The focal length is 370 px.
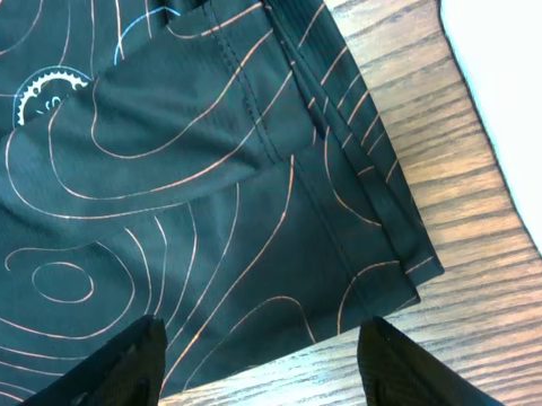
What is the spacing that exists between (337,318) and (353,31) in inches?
4.38

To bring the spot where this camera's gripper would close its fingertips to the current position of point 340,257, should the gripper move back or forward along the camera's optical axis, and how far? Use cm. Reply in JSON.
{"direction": "forward", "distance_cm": 5.1}

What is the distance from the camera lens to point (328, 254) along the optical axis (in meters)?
0.15

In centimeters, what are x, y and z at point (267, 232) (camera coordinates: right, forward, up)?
(-0.2, 14.9, -1.2)

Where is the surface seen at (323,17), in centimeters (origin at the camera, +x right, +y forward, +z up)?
(1.8, 12.5, 6.3)

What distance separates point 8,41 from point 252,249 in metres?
0.13

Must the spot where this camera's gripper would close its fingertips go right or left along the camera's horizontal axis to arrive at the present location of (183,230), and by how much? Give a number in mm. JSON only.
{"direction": "left", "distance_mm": 34}

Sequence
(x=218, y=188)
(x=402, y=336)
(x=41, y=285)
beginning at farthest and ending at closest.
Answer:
1. (x=41, y=285)
2. (x=218, y=188)
3. (x=402, y=336)

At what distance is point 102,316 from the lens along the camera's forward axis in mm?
167

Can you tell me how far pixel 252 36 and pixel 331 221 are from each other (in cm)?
7.3

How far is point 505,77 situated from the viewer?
128 mm

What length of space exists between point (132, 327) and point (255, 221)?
74 millimetres

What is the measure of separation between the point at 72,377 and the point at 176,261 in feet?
0.32

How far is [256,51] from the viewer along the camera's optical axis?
0.415ft

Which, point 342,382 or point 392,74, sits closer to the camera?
point 392,74

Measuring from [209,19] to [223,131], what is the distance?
0.125ft

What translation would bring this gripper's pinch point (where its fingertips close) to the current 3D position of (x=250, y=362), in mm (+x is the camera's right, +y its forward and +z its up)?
(-6, 66, -36)

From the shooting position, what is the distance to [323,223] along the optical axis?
144 mm

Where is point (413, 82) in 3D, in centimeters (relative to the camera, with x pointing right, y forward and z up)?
(5.2, 13.4, 4.4)

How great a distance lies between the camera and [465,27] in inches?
4.99

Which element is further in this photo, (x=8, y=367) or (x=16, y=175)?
(x=8, y=367)

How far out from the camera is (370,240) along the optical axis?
142 millimetres

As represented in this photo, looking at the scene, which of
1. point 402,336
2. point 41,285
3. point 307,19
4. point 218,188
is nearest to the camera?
point 402,336

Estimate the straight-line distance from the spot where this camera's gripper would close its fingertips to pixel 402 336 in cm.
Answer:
3.5

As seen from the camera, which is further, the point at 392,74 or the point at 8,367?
the point at 8,367

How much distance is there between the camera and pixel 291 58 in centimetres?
13.1

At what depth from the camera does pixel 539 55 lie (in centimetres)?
12.6
